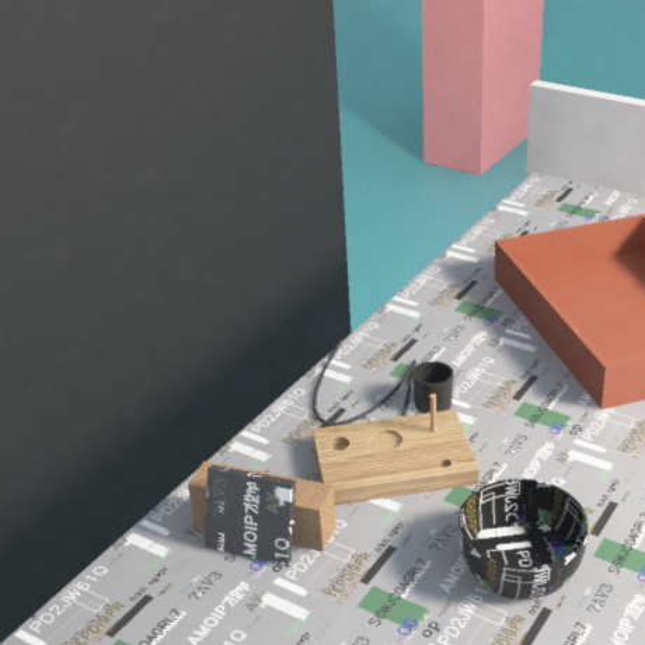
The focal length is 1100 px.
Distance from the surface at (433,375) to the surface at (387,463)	0.147 m
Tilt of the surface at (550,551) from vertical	90 deg
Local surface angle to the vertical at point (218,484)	19 deg
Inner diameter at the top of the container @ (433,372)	0.038 m
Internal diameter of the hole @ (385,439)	0.032 m
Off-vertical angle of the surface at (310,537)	0 deg
